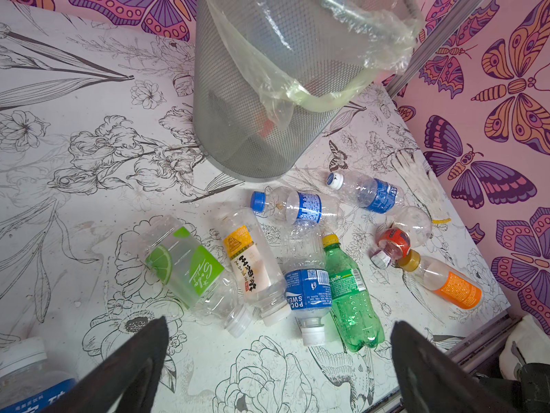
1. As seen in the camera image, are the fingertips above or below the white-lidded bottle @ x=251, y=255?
Below
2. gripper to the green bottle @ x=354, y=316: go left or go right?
Right
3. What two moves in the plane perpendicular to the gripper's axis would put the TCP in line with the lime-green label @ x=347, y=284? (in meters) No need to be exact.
Right 0.10 meters / down 0.17 meters
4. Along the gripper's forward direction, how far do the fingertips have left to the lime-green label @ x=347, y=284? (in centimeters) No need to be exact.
19 centimeters
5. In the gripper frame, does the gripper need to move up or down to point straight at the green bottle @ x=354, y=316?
Down
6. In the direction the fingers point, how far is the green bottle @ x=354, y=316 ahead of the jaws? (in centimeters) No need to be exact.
16 centimeters
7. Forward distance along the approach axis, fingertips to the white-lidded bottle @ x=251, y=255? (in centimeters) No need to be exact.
18 centimeters
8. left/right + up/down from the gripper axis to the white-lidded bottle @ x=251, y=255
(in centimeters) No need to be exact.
Left 4 centimeters / down 11 centimeters
